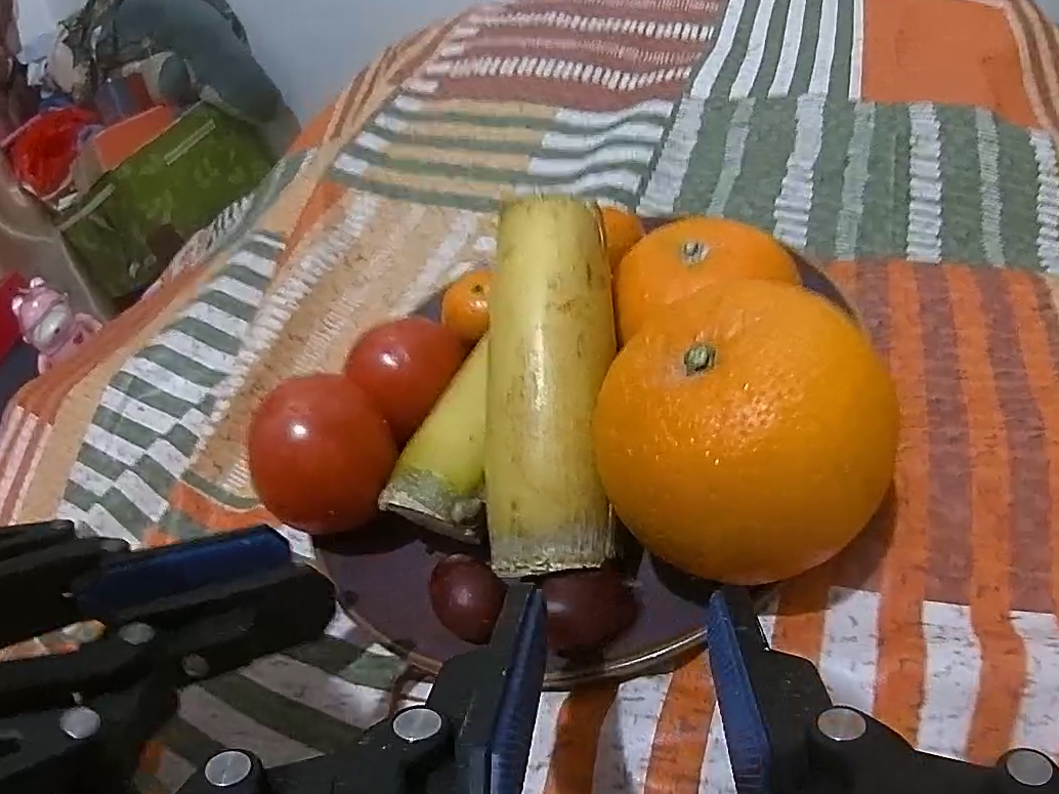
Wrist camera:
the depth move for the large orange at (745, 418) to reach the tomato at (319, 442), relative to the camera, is farther
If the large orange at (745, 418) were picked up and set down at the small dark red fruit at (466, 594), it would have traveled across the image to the left.
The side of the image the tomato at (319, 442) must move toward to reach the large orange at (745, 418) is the right.
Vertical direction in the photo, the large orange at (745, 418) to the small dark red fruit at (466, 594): down.
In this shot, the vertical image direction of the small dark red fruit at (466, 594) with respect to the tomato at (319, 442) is down.
